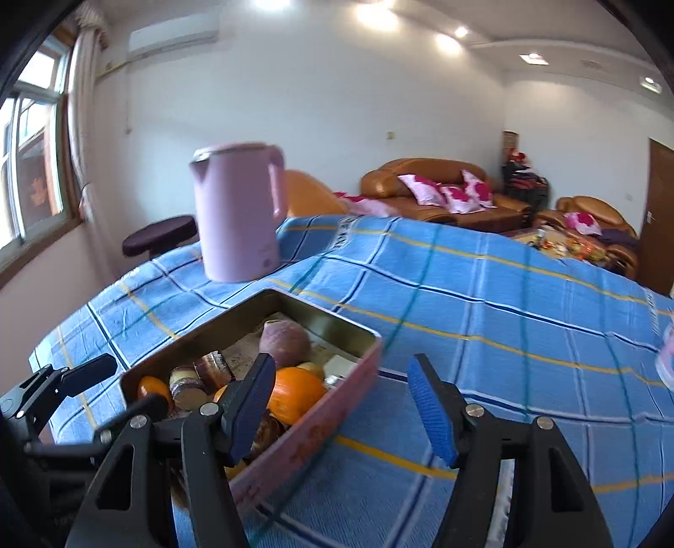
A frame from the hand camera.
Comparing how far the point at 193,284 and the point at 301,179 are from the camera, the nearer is the point at 193,284.
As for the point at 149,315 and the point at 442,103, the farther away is the point at 442,103.
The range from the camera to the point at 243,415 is 78mm.
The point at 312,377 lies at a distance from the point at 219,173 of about 296mm.
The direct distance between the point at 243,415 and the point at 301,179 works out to 1280mm.
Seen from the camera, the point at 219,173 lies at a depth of 305mm.
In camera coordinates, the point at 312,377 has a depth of 184mm.
